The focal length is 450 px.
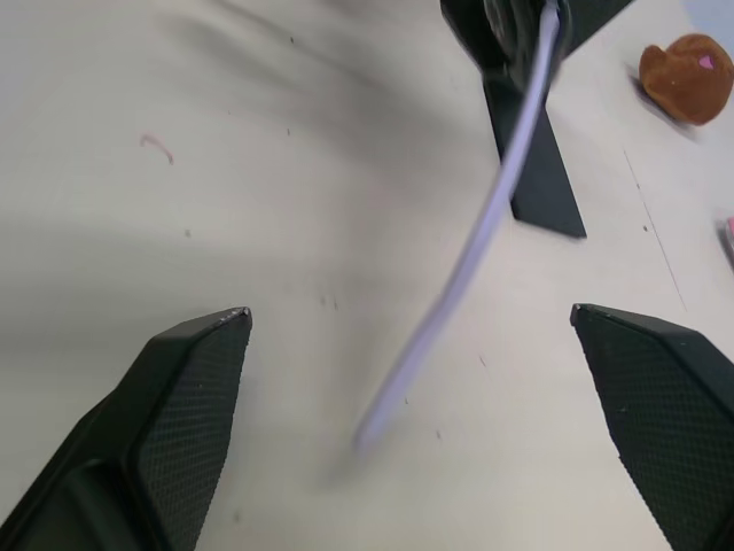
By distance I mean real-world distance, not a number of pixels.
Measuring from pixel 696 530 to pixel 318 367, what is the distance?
0.090 m

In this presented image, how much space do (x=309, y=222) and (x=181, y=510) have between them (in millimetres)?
100

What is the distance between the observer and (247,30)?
17.1 cm

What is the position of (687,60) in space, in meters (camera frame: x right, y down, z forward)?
(0.298, -0.199, 0.413)

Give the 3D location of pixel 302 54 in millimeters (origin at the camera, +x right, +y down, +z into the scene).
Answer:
(-26, -89, 182)

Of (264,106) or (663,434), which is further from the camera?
(264,106)

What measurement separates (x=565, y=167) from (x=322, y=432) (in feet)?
0.765

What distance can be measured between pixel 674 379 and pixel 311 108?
0.147 meters

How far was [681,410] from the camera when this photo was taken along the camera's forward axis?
0.068 metres

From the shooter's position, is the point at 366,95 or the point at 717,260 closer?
the point at 366,95

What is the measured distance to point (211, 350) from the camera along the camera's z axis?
0.261 feet

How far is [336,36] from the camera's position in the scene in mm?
199

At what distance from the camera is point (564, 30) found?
0.346ft

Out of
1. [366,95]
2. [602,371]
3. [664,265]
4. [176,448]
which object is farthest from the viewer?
[664,265]

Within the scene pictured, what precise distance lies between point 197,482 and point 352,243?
0.321 ft

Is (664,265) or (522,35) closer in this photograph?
(522,35)

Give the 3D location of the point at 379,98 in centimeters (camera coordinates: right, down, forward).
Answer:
(0.6, -7.7, 19.8)

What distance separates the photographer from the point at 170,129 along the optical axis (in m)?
0.136

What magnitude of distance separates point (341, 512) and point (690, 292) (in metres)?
0.299

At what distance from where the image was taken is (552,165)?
264 mm

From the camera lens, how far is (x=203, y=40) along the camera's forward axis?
0.514 feet

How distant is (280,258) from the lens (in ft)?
0.456

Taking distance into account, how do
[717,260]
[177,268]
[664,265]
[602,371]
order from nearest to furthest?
[602,371] < [177,268] < [664,265] < [717,260]
